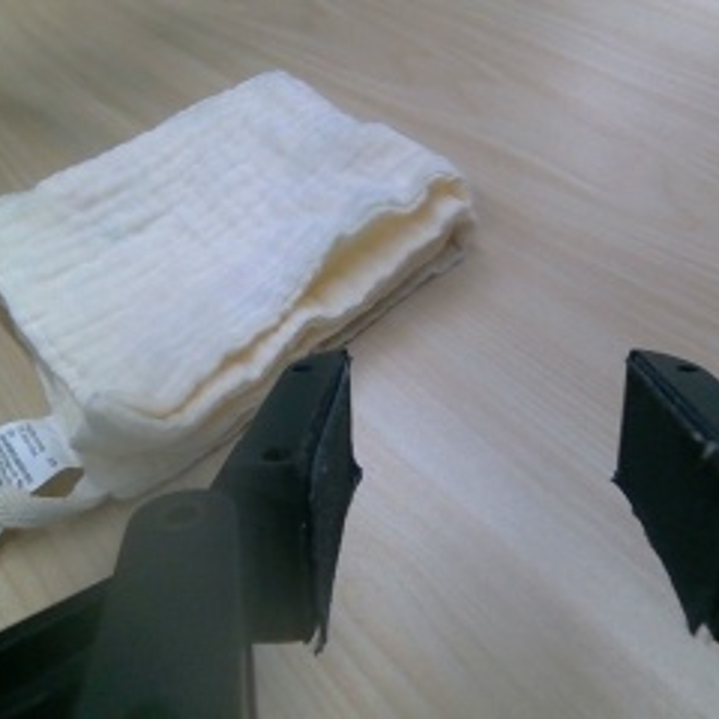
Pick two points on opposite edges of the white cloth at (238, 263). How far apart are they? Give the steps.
Actual size ~ 14.8 cm
Edge pixels: (36, 362), (448, 162)
Size in pixels = sqrt((448 - 36)**2 + (362 - 162)**2) = 458 px
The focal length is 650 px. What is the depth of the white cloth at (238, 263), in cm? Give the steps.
Depth = focal length * actual size / size in pixels = 650 * 14.8 / 458 = 21.0 cm
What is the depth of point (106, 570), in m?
0.173
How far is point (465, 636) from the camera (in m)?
0.154
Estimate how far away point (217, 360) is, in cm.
19.5
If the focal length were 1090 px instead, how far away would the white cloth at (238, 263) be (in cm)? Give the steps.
Depth = focal length * actual size / size in pixels = 1090 * 14.8 / 458 = 35.2 cm
